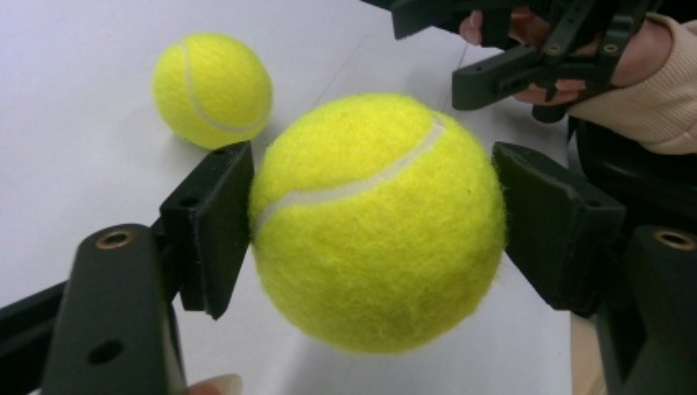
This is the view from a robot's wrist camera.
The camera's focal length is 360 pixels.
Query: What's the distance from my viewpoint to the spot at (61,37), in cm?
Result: about 26.9 cm
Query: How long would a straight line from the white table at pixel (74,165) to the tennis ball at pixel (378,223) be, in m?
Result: about 0.214 m
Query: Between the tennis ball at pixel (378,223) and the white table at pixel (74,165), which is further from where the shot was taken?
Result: the white table
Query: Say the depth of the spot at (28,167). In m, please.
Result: about 0.200 m
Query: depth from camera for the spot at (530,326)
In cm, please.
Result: about 19.7 cm
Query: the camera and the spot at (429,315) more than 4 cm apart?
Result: yes
